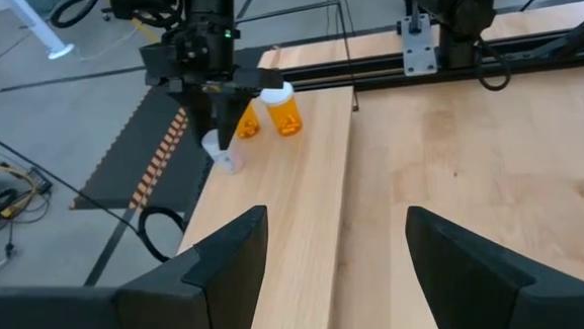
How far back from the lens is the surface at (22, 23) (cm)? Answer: 474.9
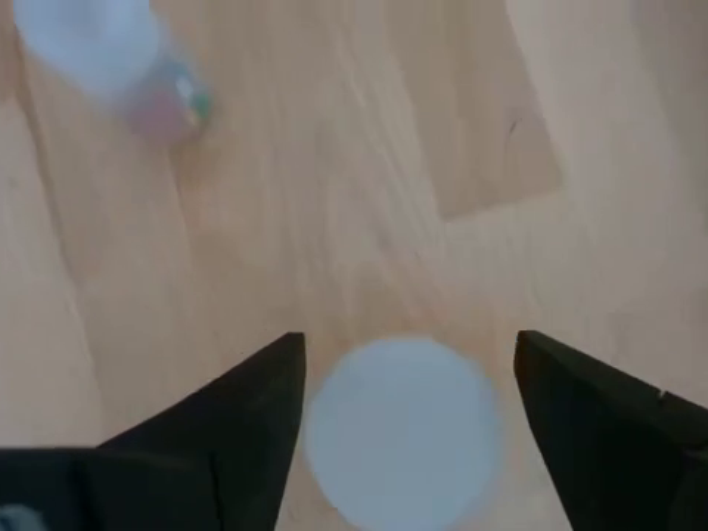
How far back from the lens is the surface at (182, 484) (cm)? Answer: 5.1
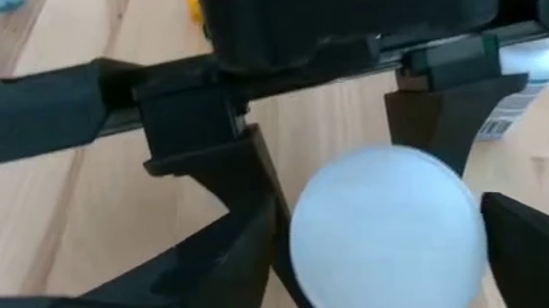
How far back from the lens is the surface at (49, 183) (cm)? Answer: 21.2
